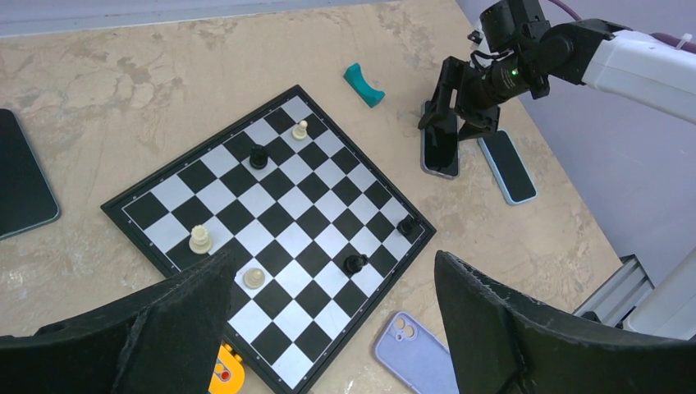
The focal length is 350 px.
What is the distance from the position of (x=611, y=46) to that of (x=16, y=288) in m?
0.667

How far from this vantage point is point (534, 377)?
2.71 inches

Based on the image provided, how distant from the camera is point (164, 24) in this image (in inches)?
20.68

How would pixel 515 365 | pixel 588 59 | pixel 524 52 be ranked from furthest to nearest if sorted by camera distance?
1. pixel 524 52
2. pixel 588 59
3. pixel 515 365

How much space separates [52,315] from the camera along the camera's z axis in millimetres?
360

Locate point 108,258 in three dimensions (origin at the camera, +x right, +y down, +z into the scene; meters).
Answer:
(-0.277, 0.067, 0.395)

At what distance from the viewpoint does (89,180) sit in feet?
1.363

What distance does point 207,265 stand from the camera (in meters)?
0.120

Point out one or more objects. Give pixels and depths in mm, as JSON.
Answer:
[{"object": "blue-cased phone", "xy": [507, 167], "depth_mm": 674}, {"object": "chessboard", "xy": [271, 222], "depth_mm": 457}]

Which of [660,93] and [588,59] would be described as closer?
[660,93]

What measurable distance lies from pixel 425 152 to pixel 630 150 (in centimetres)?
40.1

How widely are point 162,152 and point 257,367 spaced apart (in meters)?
0.294

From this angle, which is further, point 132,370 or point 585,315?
point 585,315

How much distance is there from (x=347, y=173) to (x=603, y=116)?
20.93 inches

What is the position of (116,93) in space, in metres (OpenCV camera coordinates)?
(-0.314, -0.141, 0.463)

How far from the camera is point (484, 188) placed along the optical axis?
0.648 metres

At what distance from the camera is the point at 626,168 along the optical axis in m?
0.676

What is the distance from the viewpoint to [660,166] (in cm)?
63.1
